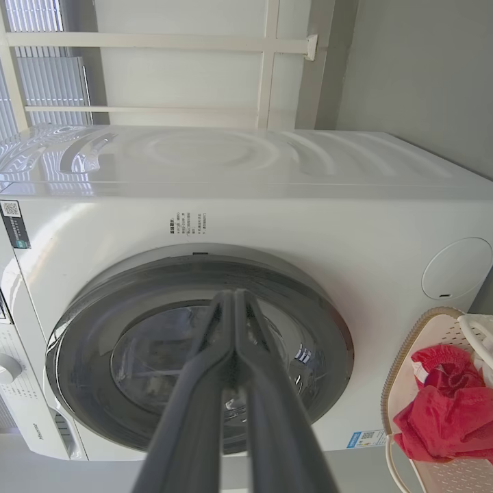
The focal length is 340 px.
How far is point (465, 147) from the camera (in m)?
0.521
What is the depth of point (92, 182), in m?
0.400
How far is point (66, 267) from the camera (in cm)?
41.9
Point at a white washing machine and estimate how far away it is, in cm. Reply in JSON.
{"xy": [91, 228], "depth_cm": 39.0}
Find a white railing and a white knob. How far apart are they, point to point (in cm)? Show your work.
White railing: at (268, 45), depth ≈ 93.2 cm
White knob: at (3, 368), depth ≈ 49.2 cm
Offset across the image ≈ 86.7 cm
Depth offset = 93.2 - 49.2 = 44.0 cm
Total distance = √(offset across the image² + depth offset²) = √(86.7² + 44.0²) = 97.2 cm
